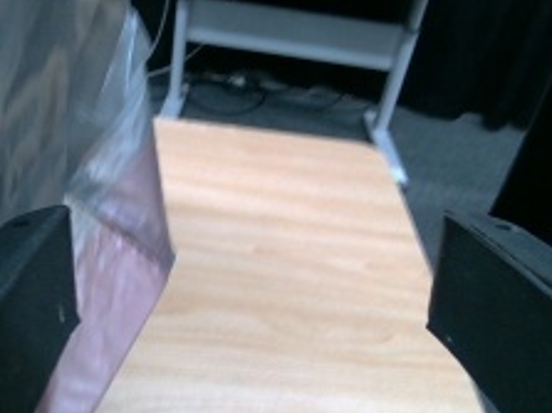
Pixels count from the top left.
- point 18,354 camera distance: 6.9 cm
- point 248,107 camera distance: 199.6 cm
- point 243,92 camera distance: 209.4 cm
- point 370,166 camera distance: 48.4 cm
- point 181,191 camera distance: 40.5 cm
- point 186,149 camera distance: 45.6 cm
